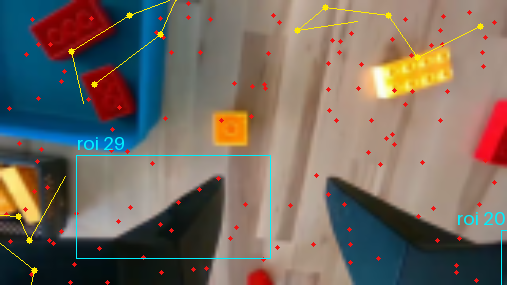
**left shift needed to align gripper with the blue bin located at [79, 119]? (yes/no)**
Yes.

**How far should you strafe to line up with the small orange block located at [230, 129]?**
1.4 inches left.

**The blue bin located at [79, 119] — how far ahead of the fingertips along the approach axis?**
6.8 inches.

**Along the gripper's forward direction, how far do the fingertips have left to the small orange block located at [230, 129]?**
6.0 inches.

